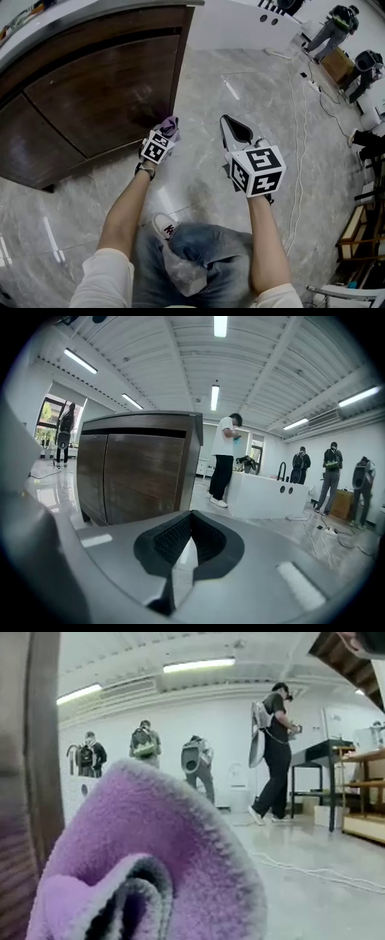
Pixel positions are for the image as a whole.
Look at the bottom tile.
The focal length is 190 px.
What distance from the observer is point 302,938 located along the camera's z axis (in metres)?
0.383

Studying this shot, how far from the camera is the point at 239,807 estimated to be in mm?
4106

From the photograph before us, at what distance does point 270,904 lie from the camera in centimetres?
56.7

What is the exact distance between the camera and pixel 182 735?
14.799 ft

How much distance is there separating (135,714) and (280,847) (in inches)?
172.12

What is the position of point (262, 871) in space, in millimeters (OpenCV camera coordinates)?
(345, 377, 854)

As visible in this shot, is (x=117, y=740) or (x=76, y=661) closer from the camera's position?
(x=76, y=661)

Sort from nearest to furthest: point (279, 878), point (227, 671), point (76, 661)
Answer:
1. point (279, 878)
2. point (76, 661)
3. point (227, 671)

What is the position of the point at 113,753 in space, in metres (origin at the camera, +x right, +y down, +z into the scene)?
(-1.893, -0.876, 4.523)

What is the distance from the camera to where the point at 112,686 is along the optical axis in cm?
387.4

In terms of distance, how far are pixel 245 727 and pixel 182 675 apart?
1.728 m

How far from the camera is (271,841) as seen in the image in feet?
4.590

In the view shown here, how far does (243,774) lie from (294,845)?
10.408 ft

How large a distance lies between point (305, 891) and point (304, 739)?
436.6 centimetres

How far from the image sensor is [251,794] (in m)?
4.121

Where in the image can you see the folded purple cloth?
(151, 896)

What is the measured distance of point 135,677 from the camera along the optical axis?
12.415 ft
